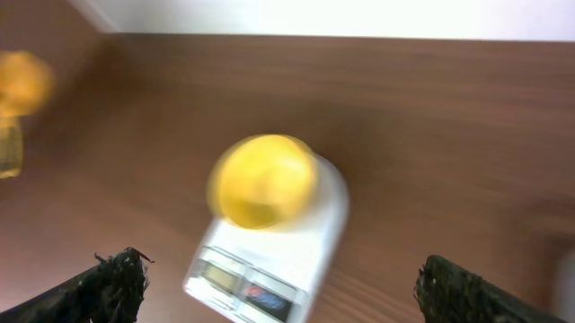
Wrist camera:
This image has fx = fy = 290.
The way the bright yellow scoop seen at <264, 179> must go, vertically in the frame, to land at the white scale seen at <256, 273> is down.
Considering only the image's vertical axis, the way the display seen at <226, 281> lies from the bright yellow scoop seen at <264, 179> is down.
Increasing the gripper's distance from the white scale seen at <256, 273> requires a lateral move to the right.
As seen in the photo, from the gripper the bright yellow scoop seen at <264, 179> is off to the left.
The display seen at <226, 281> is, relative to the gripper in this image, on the left.
